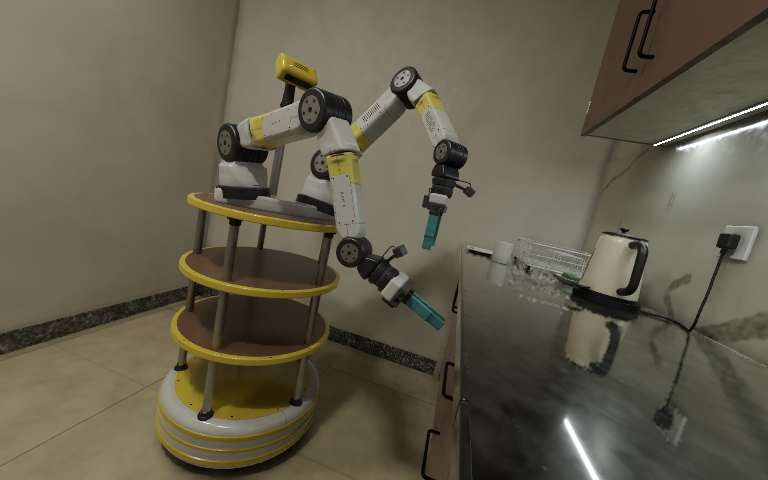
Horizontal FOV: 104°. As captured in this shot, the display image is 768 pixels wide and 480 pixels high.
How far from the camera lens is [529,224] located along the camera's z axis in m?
1.735

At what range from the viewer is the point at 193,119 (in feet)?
6.421

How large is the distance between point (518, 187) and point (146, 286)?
2356mm

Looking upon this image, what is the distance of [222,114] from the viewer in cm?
216.2

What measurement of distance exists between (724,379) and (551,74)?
5.421 feet

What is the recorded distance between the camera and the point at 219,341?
966 millimetres

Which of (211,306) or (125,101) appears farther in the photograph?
(125,101)

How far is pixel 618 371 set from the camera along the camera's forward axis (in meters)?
0.437

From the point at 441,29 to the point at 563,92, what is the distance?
77.9 cm

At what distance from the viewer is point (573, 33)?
1.613 metres

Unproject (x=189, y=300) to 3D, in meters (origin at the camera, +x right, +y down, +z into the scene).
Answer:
(-0.740, 0.230, 1.155)

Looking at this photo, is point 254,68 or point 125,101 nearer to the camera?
point 125,101

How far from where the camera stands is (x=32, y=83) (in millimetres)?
1237

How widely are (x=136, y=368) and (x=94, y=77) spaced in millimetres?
1382

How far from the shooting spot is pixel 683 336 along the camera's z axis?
2.421 feet

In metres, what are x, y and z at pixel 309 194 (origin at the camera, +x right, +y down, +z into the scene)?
(-0.268, -0.164, 1.094)

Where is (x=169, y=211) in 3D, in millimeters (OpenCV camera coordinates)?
(-1378, -183, 1950)

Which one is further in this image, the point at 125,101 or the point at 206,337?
the point at 125,101

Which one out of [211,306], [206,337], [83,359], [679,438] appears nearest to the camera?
[679,438]

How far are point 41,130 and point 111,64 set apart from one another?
0.446m

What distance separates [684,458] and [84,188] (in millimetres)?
2169

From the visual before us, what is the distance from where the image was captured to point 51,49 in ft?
4.154

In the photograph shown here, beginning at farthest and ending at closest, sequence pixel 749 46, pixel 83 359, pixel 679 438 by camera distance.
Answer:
pixel 83 359, pixel 749 46, pixel 679 438
